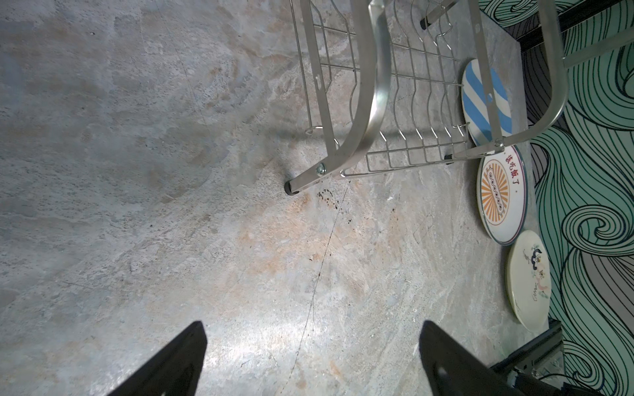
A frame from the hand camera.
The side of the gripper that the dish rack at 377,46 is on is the right.
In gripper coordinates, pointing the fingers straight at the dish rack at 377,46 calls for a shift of 3.4 cm to the right and 10.4 cm up.
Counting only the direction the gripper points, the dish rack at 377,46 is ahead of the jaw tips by 7.1 cm.
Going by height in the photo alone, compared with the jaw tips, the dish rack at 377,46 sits higher.
